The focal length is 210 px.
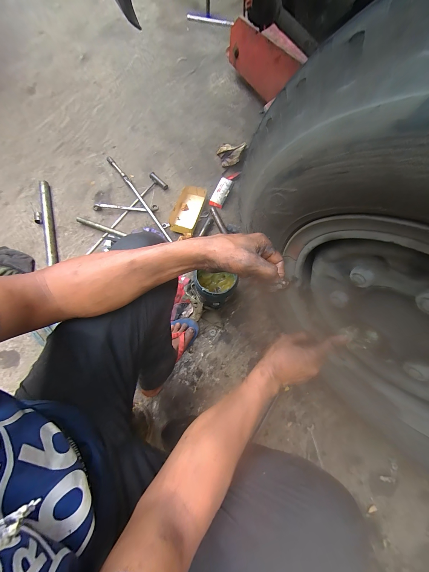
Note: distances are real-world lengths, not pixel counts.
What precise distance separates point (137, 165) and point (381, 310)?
995mm

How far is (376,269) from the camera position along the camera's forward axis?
0.327m

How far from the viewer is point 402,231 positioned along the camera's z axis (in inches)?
8.77

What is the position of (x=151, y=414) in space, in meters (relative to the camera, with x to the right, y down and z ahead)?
(-0.194, 0.396, 0.656)

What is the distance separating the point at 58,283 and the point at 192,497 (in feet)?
1.060

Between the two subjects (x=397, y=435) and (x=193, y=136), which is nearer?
(x=397, y=435)

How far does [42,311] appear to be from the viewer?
0.914ft

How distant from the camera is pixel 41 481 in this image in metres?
0.206

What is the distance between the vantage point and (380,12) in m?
0.152

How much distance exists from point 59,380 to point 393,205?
1.669 ft

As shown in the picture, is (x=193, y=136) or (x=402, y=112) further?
(x=193, y=136)

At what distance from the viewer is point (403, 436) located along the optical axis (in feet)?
1.364

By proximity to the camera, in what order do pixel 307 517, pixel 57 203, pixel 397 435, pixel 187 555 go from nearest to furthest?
pixel 187 555 → pixel 307 517 → pixel 397 435 → pixel 57 203

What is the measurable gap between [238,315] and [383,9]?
0.678 meters

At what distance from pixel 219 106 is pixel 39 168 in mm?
874

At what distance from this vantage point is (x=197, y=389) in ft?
2.243

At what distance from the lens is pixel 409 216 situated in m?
0.199

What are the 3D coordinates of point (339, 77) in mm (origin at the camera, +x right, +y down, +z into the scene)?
(109, -183, 187)

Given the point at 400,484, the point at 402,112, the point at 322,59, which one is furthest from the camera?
the point at 400,484

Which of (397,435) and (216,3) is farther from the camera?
(216,3)

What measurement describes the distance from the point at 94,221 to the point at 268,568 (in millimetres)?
1014

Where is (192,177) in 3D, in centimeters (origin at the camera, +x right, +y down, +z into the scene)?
(-9.7, -47.9, 93.5)

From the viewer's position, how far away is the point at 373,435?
621 mm
